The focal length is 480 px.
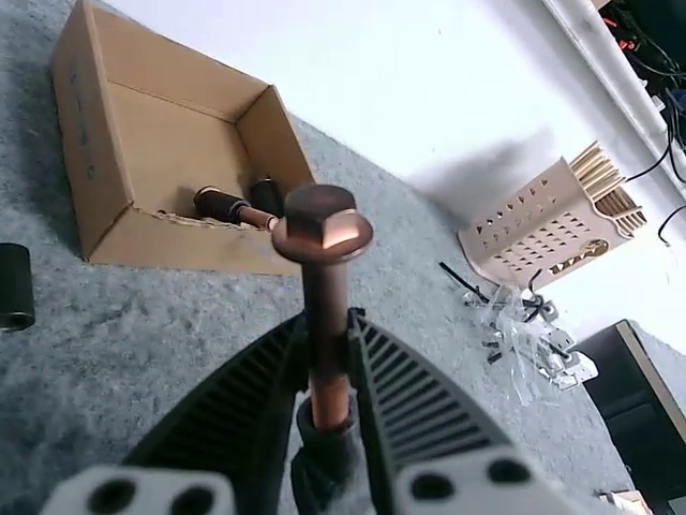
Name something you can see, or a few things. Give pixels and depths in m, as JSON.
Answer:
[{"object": "pale perforated holder", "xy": [547, 220], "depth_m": 0.551}, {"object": "copper bolt", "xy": [323, 227], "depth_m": 0.105}]

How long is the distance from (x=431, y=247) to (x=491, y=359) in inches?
5.63

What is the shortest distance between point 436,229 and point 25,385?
0.489 meters

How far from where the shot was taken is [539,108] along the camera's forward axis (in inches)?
22.86

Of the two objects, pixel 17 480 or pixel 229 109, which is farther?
pixel 229 109

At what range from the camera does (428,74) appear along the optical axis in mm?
510

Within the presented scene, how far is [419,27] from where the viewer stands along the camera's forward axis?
466 millimetres

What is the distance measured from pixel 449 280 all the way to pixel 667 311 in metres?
0.831

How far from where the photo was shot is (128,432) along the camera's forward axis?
8.28 inches

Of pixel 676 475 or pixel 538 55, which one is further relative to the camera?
pixel 676 475

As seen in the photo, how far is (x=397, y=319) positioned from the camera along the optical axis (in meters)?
0.416

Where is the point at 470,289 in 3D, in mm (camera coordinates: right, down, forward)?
(146, 37, 560)

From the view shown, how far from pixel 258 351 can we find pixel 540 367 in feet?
1.687

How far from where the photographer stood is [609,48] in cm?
49.8

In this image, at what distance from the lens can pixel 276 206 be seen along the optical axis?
35.4 cm

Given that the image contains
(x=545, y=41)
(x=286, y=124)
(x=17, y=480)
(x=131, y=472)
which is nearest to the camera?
(x=131, y=472)

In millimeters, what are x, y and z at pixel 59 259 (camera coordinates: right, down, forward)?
(-137, 1, 234)

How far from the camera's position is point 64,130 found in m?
0.270
